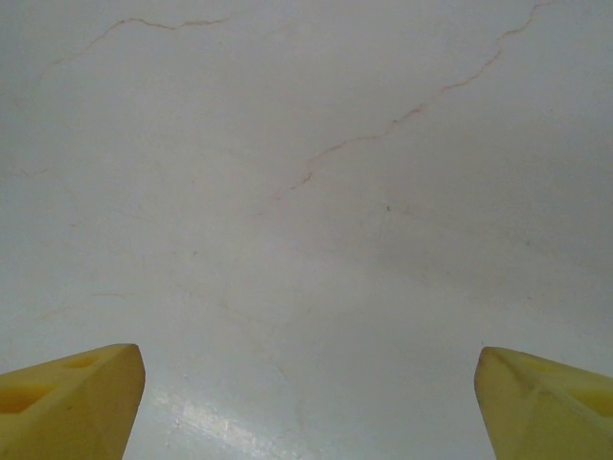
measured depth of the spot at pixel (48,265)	8.8 inches
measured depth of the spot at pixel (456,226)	6.9 inches
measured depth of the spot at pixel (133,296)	8.2 inches
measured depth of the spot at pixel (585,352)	6.3 inches
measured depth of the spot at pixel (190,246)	8.0 inches
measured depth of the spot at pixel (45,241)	8.9 inches
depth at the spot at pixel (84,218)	8.7 inches
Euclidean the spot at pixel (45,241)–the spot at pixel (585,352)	11.3 inches
